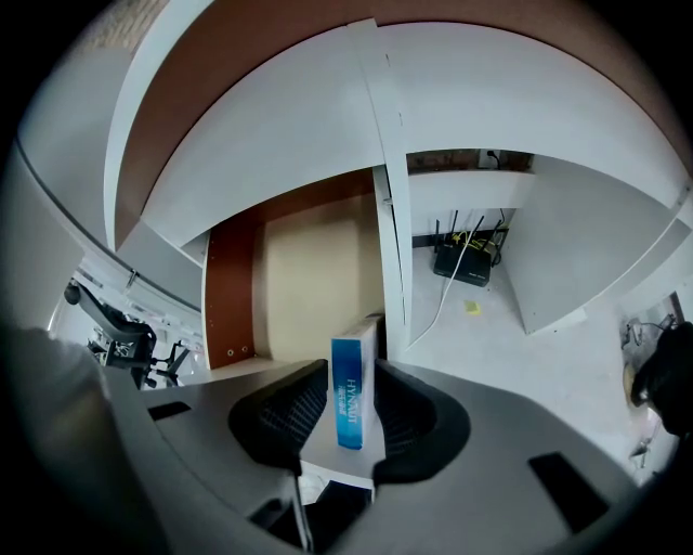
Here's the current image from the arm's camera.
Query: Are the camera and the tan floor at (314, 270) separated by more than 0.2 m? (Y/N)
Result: Y.
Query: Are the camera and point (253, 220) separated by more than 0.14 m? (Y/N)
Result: Y.
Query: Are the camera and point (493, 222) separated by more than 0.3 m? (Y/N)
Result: Y.
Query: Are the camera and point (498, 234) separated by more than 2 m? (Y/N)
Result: N.
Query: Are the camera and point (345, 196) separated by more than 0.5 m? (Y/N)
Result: N.
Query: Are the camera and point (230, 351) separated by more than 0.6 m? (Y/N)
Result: N.
